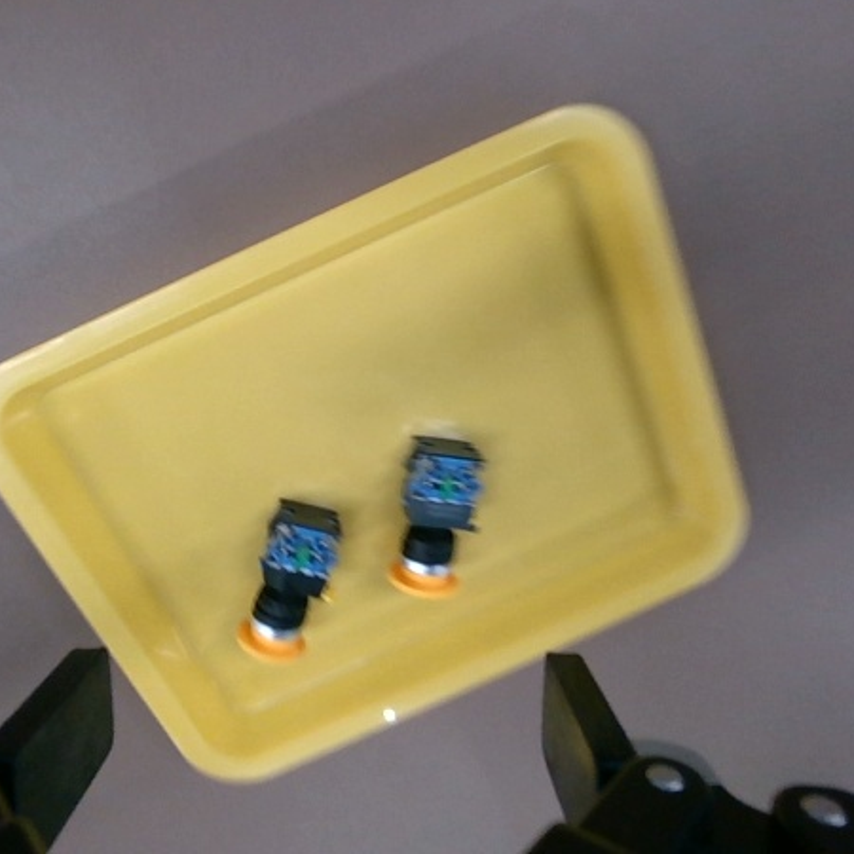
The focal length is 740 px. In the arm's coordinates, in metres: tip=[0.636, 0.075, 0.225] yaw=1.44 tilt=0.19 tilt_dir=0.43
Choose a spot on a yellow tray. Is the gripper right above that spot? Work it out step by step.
Yellow tray: pixel (496, 298)
Going straight down, the gripper lands at: (314, 401)
Error right in the picture ≈ 0.093 m
Error up in the picture ≈ 0.051 m
Picture right, in the arm's axes = (cos(yaw), sin(yaw)) = (cos(1.44), sin(1.44)) = (0.130, 0.991)
Picture up, in the arm's axes = (-sin(yaw), cos(yaw)) = (-0.991, 0.130)
Move = error right · picture right + error up · picture up = 0.093 · (0.130, 0.991) + 0.051 · (-0.991, 0.130) = (-0.038, 0.099) m
New position = tip + move = (0.636, 0.075) + (-0.038, 0.099) = (0.598, 0.174) m
Distance to move = √((-0.038)² + 0.099²) = 0.106 m
Lined up (within 0.02 m)? 0.106 ≥ 0.02, so no
